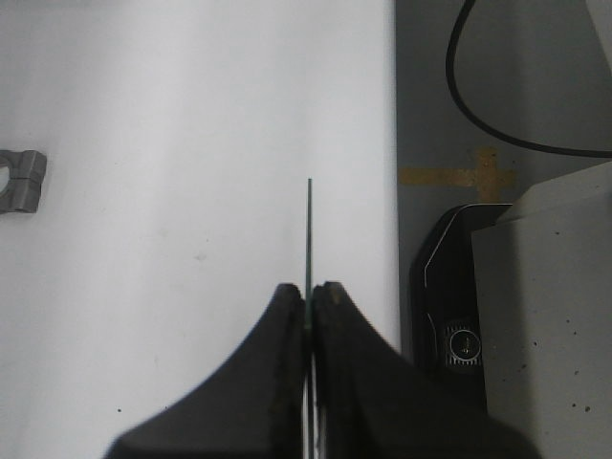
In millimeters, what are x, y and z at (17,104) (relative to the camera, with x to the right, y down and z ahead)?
(-192, -69, 315)

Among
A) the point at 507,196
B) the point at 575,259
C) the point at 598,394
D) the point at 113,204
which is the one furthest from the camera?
the point at 507,196

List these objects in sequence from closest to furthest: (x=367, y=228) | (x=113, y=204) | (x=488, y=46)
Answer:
(x=367, y=228) → (x=113, y=204) → (x=488, y=46)

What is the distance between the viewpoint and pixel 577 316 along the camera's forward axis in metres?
0.535

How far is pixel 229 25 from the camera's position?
31.6cm

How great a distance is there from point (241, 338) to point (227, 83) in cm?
15.9

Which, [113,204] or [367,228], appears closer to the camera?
[367,228]

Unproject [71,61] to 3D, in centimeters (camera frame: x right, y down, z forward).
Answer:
(-16.0, -9.9, 32.0)

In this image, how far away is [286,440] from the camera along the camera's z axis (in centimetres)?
6.3

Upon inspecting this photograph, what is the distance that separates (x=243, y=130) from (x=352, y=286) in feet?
0.383

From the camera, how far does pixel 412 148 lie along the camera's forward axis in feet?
3.464

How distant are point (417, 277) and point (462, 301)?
10.2 centimetres

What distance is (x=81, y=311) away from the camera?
267 mm

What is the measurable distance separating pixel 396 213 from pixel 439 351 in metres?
0.606

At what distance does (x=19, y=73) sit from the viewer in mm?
322

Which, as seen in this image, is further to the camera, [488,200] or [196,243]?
[488,200]

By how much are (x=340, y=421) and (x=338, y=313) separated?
0.029m

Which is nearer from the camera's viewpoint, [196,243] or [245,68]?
[196,243]

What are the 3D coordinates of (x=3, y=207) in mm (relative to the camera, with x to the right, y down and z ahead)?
(-180, -1, 281)

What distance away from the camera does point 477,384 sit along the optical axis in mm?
764

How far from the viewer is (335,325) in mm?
97

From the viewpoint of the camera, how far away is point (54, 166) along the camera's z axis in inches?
11.69

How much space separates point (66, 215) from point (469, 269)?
0.695 meters
